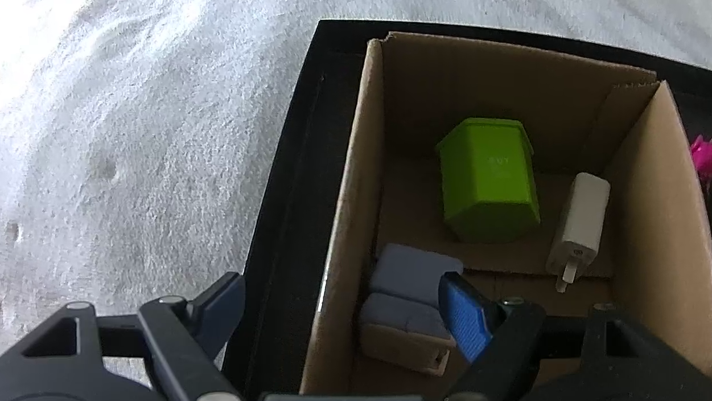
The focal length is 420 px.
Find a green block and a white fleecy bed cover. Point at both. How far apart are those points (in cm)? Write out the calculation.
Green block: at (488, 187), depth ≈ 18.4 cm
White fleecy bed cover: at (119, 113), depth ≈ 31.1 cm
Offset across the image ≈ 25.5 cm
Depth offset = 31.1 - 18.4 = 12.7 cm
Straight-line distance = √(offset across the image² + depth offset²) = √(25.5² + 12.7²) = 28.5 cm
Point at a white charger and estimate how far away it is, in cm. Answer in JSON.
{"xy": [579, 228], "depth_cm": 17.7}
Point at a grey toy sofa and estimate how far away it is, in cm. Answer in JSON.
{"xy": [407, 311], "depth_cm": 16.0}
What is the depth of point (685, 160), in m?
0.14
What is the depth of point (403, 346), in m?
0.16
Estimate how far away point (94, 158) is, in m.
0.28
